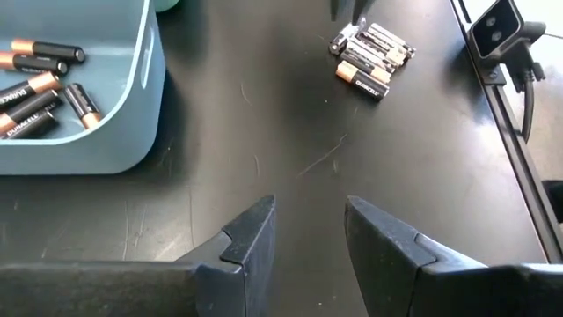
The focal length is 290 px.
Please indicate whether the robot's gripper is to the left or right of the black AA battery @ x=69, y=53 in the image.
A: left B: right
B
As the camera sees it, how much left or right, up or down, and forward or back does the black AA battery @ x=69, y=53 need to travel to get to the copper-topped battery @ x=44, y=83?
A: 0.8 cm to the left; 2.9 cm down; 1.5 cm back B: 0.8 cm to the left; 2.9 cm up; 1.5 cm back
A
Suppose the gripper slides to the right. Is it moving away from the teal bin @ x=110, y=26?
A: Yes B: No
A
